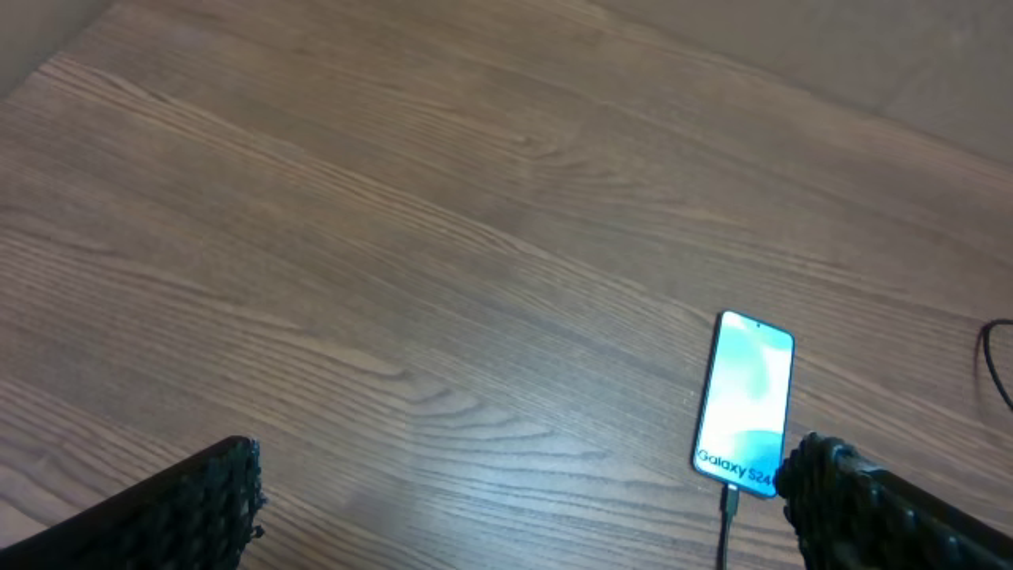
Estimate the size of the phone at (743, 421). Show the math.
Physical size: about 15.4 cm
Opposite edges: (732, 483), (761, 322)
Size in pixels = sqrt((761 - 732)^2 + (483 - 322)^2) = 164 px
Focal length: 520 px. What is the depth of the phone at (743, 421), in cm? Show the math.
Distance from the camera = focal length * physical size / size in pixels = 520 * 15.4 / 164 = 48.8 cm
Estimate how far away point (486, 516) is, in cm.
39.4
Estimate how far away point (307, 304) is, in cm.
44.3
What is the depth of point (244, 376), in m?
0.411
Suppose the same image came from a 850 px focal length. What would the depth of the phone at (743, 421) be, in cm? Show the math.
Distance from the camera = focal length * physical size / size in pixels = 850 * 15.4 / 164 = 79.8 cm
